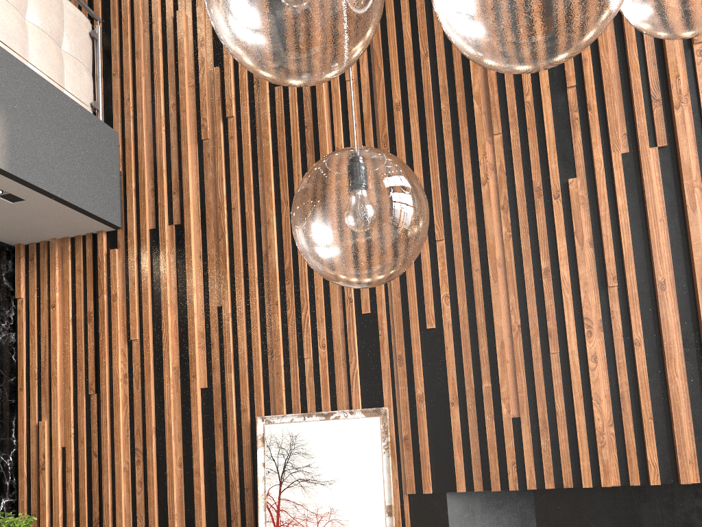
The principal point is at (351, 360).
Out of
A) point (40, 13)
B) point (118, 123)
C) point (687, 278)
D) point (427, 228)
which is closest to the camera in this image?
point (427, 228)

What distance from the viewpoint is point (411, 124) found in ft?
10.6

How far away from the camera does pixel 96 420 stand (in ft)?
11.7

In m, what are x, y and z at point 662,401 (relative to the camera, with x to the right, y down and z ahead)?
(1.47, 0.19, 2.82)

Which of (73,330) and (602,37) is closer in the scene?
(602,37)

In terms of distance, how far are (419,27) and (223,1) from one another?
2923mm

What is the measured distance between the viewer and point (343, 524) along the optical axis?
3.06 metres

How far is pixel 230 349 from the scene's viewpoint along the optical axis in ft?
11.0

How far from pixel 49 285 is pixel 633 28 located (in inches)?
140

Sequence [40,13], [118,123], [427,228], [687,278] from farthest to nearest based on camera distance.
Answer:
[118,123] → [40,13] → [687,278] → [427,228]

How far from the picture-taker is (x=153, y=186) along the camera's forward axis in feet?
11.8

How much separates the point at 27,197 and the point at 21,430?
143 cm

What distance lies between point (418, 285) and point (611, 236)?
0.97 m

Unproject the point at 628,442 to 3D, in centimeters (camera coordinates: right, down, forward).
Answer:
(131, 38, 283)

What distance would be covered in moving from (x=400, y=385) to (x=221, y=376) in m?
1.03

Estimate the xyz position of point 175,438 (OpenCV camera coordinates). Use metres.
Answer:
(-1.00, 0.44, 3.41)

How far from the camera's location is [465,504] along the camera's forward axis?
10.2ft

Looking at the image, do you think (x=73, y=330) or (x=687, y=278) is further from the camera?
(x=73, y=330)

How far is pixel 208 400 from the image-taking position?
11.2ft

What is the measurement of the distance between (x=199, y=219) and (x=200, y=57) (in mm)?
985

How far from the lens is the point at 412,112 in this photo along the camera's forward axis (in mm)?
3224

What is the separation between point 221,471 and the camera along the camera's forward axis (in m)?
3.33

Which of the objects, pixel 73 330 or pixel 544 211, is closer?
pixel 544 211
